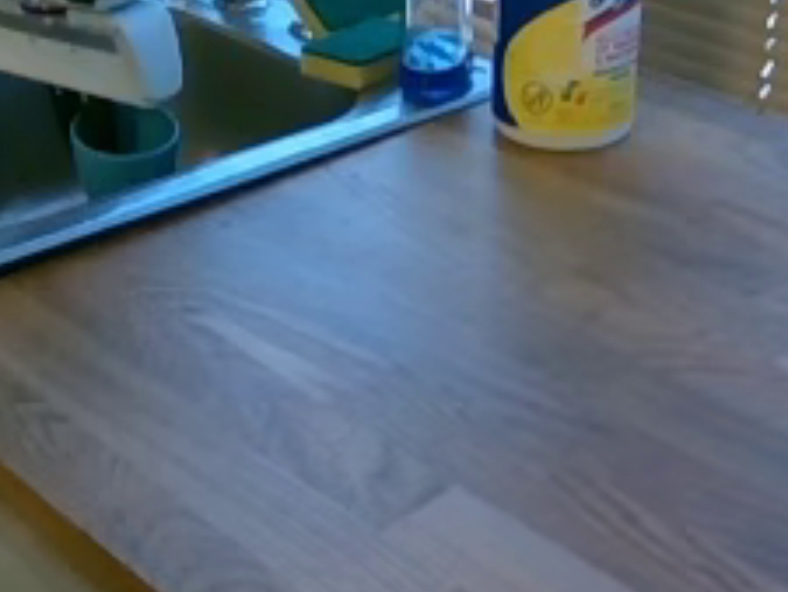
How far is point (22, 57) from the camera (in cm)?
108.0
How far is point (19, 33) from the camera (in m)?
1.07
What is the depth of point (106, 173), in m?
1.12
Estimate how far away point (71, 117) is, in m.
1.09
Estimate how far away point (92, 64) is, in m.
1.04
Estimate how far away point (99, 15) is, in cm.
99.1
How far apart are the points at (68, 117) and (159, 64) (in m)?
0.13
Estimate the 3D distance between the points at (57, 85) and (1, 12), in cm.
6.9
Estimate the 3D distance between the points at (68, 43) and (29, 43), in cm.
4.6
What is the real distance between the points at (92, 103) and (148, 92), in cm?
7.9
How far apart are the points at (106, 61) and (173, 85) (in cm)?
5.2
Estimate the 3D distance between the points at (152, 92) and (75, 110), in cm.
10.7
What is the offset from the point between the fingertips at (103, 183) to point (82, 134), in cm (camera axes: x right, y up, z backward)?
-0.8, 3.5, 3.5
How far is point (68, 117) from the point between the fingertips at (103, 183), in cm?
6.3
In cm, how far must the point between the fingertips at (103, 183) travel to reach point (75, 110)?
7.0
